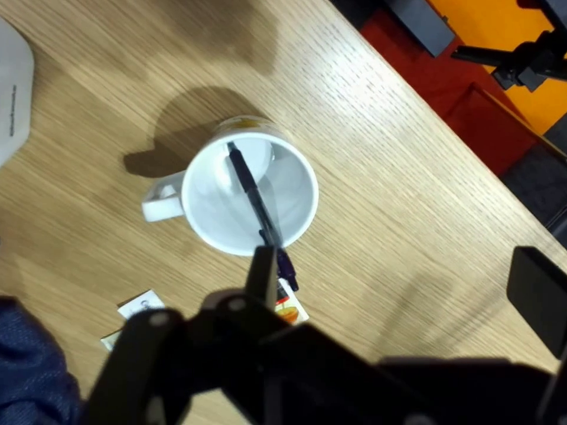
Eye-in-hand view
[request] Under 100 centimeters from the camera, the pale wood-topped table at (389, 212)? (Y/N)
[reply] Y
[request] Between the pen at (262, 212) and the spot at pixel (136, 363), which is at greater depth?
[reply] pen at (262, 212)
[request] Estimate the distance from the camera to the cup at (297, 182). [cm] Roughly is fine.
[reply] 32
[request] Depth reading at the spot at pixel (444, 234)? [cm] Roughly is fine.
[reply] 43
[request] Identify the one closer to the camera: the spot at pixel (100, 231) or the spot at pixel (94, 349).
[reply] spot at pixel (100, 231)
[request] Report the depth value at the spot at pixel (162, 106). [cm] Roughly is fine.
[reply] 35
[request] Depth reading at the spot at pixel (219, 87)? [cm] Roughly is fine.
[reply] 35
